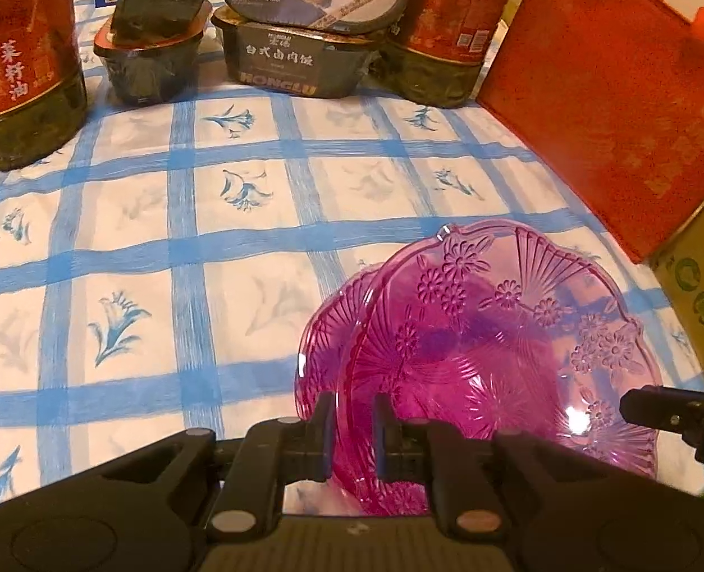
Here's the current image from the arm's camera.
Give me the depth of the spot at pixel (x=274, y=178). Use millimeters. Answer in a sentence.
I'd estimate 374 millimeters.

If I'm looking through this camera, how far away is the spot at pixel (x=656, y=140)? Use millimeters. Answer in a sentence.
The spot at pixel (x=656, y=140) sits about 346 millimeters away.

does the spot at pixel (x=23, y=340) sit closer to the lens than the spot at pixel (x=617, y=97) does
Yes.

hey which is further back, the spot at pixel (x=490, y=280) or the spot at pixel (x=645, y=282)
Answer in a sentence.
That would be the spot at pixel (x=645, y=282).

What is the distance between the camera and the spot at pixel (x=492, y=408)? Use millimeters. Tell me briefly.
Estimated at 215 millimeters.

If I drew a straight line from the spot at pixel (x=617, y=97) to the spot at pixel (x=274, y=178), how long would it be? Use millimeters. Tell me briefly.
approx 385 millimeters

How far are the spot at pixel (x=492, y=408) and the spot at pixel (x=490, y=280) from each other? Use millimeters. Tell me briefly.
approx 70 millimeters

